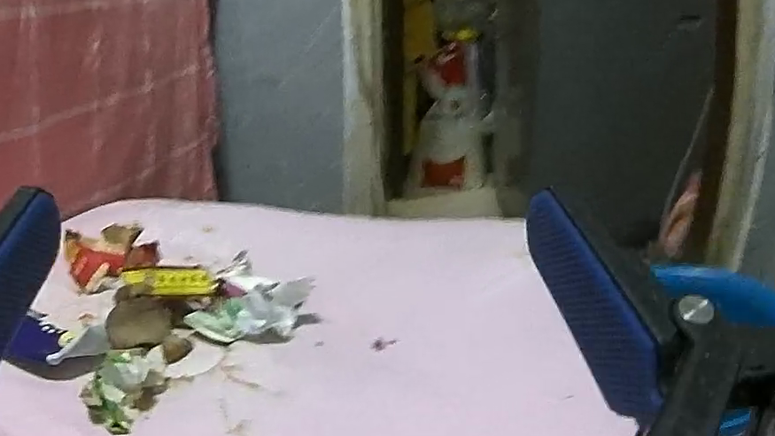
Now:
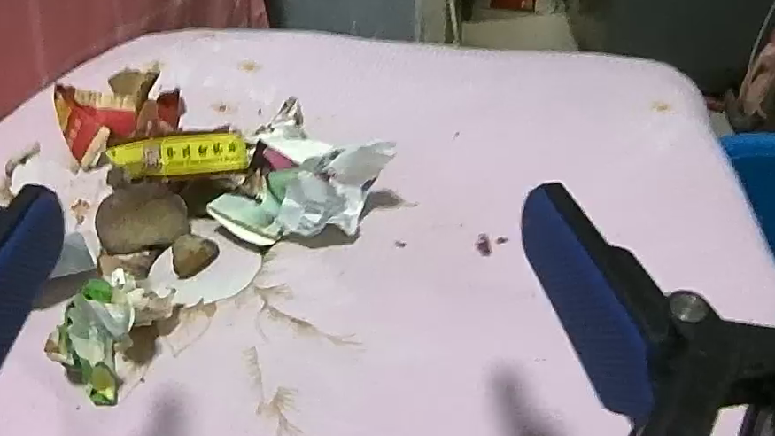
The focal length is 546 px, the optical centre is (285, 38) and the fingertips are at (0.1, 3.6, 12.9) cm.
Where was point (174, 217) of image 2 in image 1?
[161, 324]
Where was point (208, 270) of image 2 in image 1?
[187, 358]
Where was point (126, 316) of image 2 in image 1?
[140, 372]
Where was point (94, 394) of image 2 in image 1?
[114, 426]
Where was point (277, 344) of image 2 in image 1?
[239, 397]
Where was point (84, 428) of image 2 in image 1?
out of view
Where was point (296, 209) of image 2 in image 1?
[247, 317]
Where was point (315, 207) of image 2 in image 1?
[261, 316]
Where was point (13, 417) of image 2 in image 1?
out of view
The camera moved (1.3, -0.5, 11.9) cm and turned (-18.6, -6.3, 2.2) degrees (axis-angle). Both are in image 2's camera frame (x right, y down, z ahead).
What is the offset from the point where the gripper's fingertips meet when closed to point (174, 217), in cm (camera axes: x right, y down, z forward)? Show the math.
In image 1: (161, 324)
Lens distortion: too large to triangulate
Estimated depth ≈ 22.7 cm
Right of the camera ≈ -4.9 cm
Down from the camera ≈ 7.9 cm
From the fingertips = (right, down, depth) - fingertips = (-4.9, 7.9, 22.7) - (0.1, 3.6, 12.9) = (-5.0, 4.3, 9.8) cm
Between the fingers? no
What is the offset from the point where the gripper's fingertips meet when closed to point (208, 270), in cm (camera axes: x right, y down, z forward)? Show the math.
In image 1: (187, 358)
Lens distortion: too large to triangulate
Estimated depth ≈ 20.9 cm
Right of the camera ≈ -3.2 cm
Down from the camera ≈ 9.6 cm
From the fingertips = (right, down, depth) - fingertips = (-3.2, 9.6, 20.9) - (0.1, 3.6, 12.9) = (-3.3, 6.0, 8.0) cm
Between the fingers? no
